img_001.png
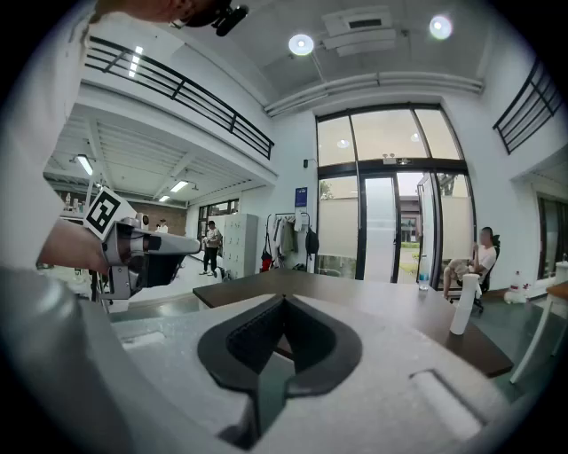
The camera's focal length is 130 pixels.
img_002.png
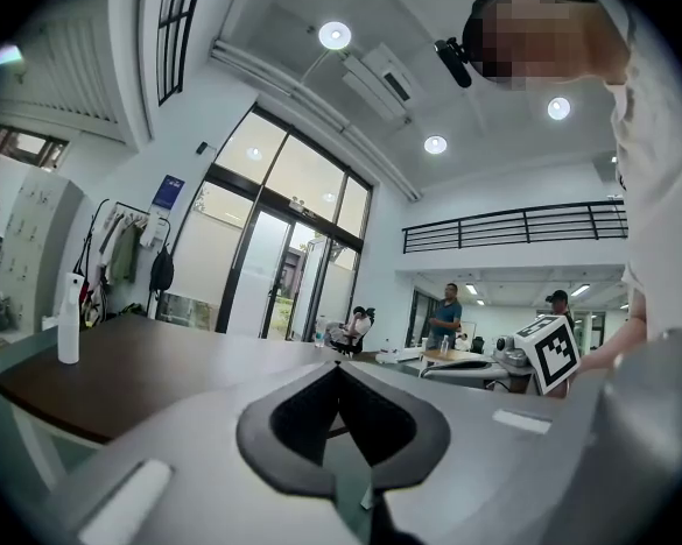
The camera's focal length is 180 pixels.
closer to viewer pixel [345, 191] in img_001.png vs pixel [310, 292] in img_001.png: pixel [310, 292] in img_001.png
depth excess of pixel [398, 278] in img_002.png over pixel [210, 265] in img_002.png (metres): 2.57
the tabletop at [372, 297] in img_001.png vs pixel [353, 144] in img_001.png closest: tabletop at [372, 297] in img_001.png
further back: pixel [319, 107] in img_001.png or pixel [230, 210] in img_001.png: pixel [230, 210] in img_001.png
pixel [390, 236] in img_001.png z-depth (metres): 2.25
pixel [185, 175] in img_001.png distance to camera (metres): 3.04
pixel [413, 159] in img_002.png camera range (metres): 4.28
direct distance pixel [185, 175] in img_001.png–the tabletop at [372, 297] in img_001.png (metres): 4.38
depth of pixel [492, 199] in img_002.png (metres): 3.33
